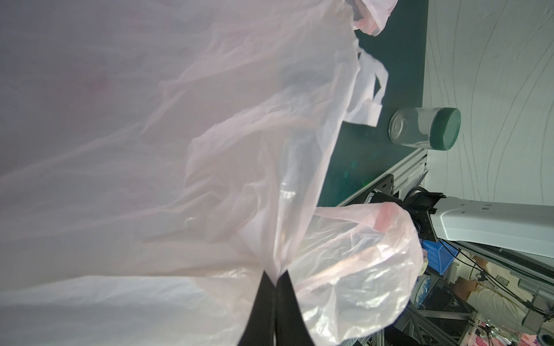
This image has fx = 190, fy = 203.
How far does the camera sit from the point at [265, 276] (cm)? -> 8.8 cm
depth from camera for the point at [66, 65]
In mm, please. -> 164 mm
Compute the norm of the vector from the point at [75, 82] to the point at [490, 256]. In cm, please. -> 75.8 cm
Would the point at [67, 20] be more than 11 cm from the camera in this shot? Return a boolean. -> true
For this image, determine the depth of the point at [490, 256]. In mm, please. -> 437 mm
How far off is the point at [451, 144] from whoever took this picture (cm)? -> 40.0 cm
